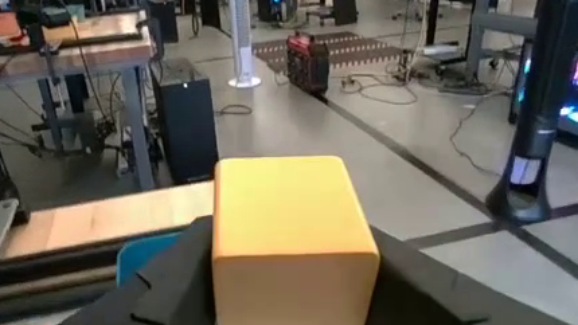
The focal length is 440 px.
1. For the log: distance between the surface at (120,136) and the smooth yellow cube at (293,249) in m? Tell me briefly.
I get 2.31 meters.
2. What's the camera's distance to the smooth yellow cube at (293,249) in m? Tell me briefly.
Somewhere near 0.08 meters.
3. Let me know the depth of the surface at (120,136). Report lengths in m. Tell me briefly.
The depth is 2.21 meters.
4. Does the surface at (285,297) appear deeper in the image than the surface at (492,106)? (yes/no)
No
5. Relative to the camera, is the surface at (401,83) farther off than the surface at (342,57)? (yes/no)
No
6. Guess how far the surface at (79,101) is from the lens. Report lengths in m. Tell me briefly.
That's 2.74 meters.
7. Compute the depth of the surface at (308,98) in camera coordinates. Report lengths in m. Tell me briefly.
I'd estimate 3.44 meters.
8. Can you estimate how far the surface at (79,101) is from the surface at (492,106) in m? Tell me briefly.
Straight line: 2.76 meters.
